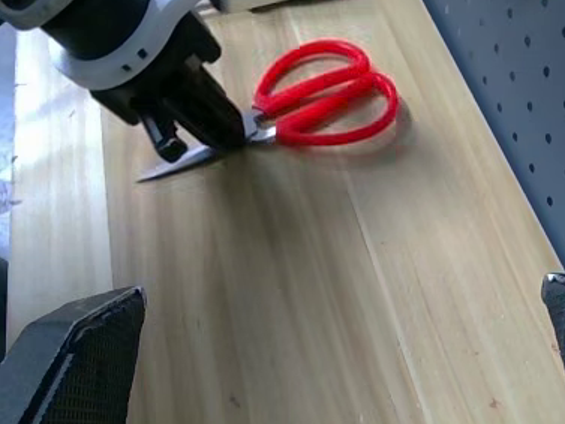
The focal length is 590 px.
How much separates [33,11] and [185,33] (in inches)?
2.79

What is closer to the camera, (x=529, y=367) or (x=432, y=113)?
(x=529, y=367)

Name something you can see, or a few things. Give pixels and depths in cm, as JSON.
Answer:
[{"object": "red-handled scissors", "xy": [309, 99], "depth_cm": 38.3}]

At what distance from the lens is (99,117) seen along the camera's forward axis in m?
0.381

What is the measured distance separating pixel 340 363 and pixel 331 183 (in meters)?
0.111

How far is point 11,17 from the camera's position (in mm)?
227

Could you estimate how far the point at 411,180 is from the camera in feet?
1.133

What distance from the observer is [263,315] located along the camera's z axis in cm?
29.6

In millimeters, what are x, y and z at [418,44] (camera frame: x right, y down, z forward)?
(93, -114, 411)

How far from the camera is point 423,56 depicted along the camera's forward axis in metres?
0.404

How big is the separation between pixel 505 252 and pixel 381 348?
90mm

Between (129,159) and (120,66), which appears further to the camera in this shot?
(129,159)

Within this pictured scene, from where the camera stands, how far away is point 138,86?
0.284m

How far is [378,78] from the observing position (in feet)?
1.237

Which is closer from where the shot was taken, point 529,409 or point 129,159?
point 529,409

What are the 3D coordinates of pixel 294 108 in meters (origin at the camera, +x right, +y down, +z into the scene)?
(0.008, -0.065, 0.380)

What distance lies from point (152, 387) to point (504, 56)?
27.4 cm

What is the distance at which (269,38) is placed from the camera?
419 millimetres
